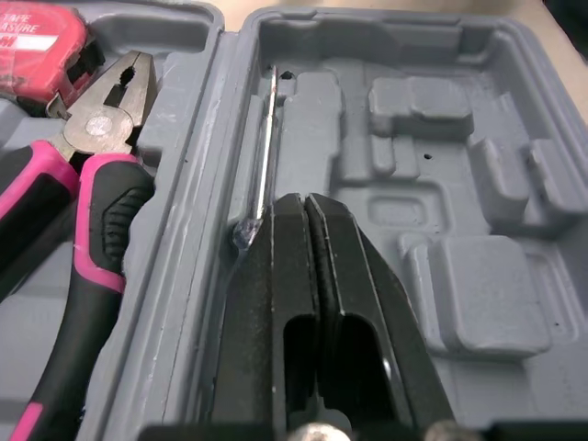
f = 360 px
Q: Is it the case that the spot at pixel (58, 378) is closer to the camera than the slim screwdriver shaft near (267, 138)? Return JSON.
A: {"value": true}
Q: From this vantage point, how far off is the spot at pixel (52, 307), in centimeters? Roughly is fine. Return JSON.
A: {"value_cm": 10}
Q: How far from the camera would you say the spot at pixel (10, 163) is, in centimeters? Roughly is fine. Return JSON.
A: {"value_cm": 11}
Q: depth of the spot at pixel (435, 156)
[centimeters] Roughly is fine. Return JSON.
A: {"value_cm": 12}
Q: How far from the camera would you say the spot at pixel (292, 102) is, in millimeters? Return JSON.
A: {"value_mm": 134}
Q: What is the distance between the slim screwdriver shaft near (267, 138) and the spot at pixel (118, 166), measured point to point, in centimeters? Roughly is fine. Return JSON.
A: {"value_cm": 5}
